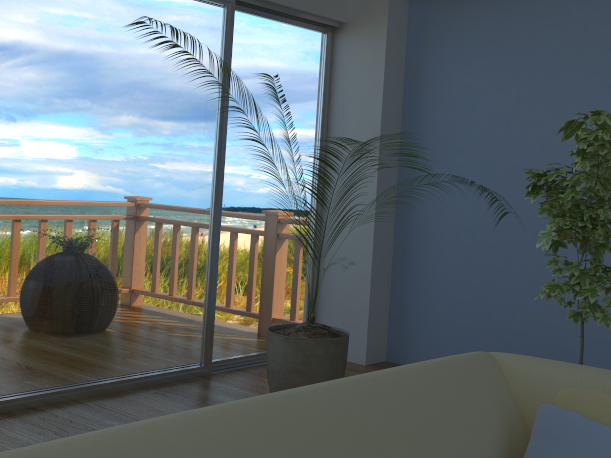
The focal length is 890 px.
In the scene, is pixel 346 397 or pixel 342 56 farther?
pixel 342 56

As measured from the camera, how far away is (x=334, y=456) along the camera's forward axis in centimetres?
165

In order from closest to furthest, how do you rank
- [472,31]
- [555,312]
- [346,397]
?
[346,397] → [555,312] → [472,31]

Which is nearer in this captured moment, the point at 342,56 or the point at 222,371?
the point at 222,371

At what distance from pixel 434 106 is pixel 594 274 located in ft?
6.25

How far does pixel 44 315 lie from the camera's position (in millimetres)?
3989

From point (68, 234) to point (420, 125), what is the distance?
2.14 meters

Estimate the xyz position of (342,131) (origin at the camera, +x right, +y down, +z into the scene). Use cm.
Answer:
(22, -58, 526)

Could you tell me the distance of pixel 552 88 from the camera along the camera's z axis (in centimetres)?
457

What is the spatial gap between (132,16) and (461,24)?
6.13 ft

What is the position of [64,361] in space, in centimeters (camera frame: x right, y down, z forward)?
(-107, 59, 409)

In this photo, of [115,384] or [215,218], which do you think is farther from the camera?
[215,218]

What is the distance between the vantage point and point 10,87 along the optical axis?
3756 millimetres

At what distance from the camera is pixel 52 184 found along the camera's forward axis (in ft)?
13.0

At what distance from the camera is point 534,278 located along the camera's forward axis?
15.3 ft

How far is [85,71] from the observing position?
4.02m

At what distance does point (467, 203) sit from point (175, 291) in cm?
167

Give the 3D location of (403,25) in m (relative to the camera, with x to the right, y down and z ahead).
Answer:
(0.58, -1.20, 5.16)

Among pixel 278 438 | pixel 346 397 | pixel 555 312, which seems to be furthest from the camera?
pixel 555 312

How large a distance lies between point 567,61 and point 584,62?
3.8 inches

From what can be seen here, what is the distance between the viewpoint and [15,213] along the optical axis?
3833 millimetres

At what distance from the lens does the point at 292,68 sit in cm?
510

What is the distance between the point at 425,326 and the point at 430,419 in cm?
325
